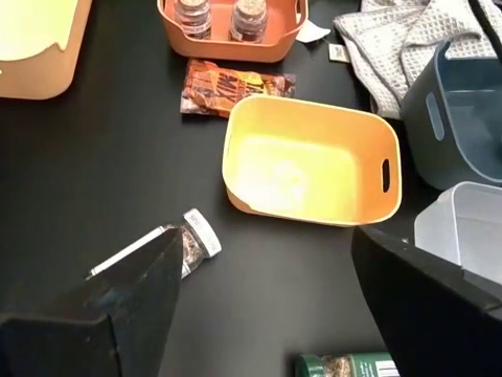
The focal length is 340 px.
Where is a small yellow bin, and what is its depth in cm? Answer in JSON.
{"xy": [311, 161], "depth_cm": 35.4}
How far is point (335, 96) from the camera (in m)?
0.393
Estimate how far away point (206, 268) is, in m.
0.311
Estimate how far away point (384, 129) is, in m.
0.314
